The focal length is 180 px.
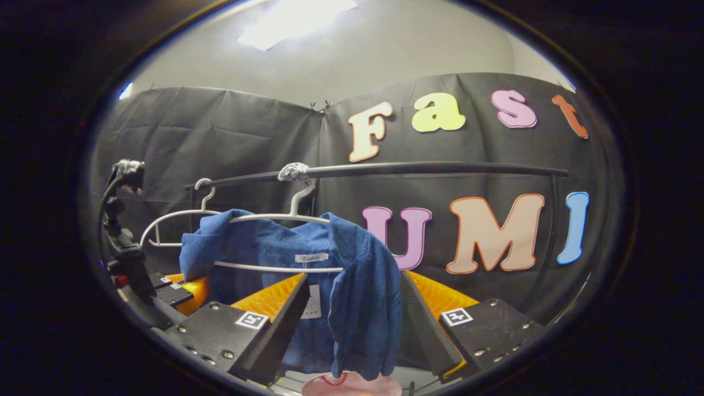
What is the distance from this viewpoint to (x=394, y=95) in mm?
772

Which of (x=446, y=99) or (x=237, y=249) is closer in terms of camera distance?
(x=237, y=249)

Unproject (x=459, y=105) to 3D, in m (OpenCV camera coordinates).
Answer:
(0.456, -0.441, 0.542)

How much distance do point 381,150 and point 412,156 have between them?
0.514 feet

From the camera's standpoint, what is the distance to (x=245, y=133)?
74.5 cm

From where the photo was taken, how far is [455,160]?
530 millimetres

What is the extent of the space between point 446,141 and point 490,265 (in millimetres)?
533

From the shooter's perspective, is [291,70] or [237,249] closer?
[237,249]

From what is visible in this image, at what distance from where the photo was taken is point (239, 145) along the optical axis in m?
0.717

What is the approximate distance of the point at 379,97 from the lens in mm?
829

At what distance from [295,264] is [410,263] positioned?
487mm

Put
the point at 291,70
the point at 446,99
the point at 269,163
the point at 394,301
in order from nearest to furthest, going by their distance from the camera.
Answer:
the point at 394,301 < the point at 446,99 < the point at 269,163 < the point at 291,70

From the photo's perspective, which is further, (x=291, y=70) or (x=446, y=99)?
(x=291, y=70)

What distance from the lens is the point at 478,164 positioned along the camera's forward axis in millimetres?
198

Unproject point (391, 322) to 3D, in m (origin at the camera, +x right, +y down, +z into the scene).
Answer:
(0.069, 0.253, 0.226)

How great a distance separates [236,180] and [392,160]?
22.88 inches

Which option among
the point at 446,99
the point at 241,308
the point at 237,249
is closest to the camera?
the point at 241,308

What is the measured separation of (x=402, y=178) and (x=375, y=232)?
272mm

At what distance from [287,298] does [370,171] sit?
0.662ft

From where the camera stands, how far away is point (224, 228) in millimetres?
194

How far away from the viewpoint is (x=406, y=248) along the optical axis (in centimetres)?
59.9

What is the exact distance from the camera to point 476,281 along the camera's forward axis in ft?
1.365

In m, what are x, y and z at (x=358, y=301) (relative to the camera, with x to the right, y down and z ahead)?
(0.008, 0.177, 0.214)
